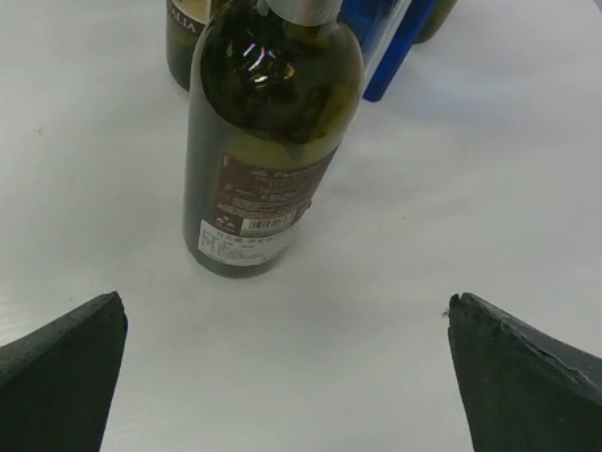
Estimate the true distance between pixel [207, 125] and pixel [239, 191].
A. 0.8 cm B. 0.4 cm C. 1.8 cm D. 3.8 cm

D.

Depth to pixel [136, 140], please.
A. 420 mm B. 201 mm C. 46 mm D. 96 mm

A.

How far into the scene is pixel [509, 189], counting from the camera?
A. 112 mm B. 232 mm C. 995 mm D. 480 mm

D.

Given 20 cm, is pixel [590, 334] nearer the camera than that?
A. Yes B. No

B.

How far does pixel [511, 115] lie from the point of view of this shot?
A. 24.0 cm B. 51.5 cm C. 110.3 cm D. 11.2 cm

B.

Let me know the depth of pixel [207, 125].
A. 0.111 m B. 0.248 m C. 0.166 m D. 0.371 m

B.

